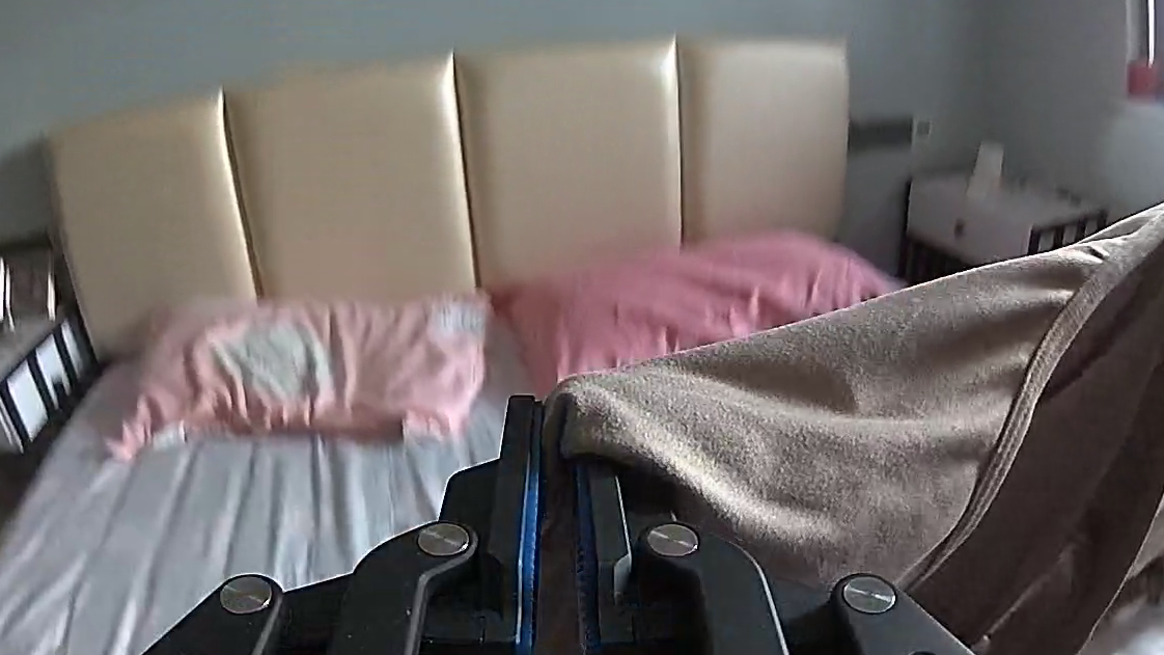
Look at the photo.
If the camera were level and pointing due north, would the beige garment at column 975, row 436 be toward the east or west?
East.
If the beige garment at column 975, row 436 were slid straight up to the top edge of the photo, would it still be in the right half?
Yes.
